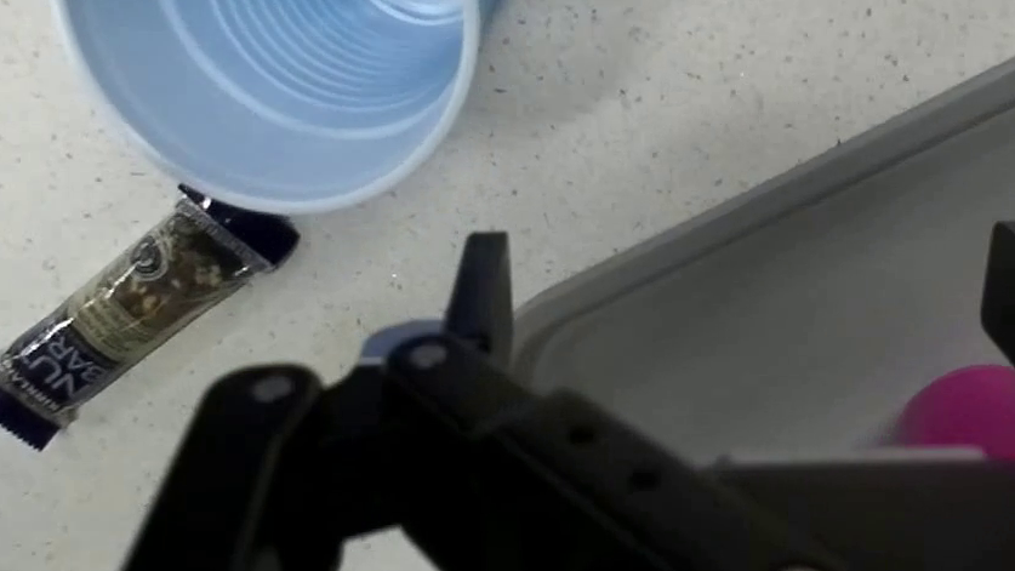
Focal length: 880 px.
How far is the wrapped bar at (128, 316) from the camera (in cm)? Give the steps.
Real size ≈ 3.6 cm
Endpoints: (97, 275), (154, 349)
Apparent size = √((154 - 97)² + (349 - 275)²) = 93 px
Depth = focal length · real size / apparent size = 880 · 3.6 / 93 = 34.1 cm
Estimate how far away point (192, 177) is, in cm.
19.8
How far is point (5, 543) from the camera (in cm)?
42.1
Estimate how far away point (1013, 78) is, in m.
0.277
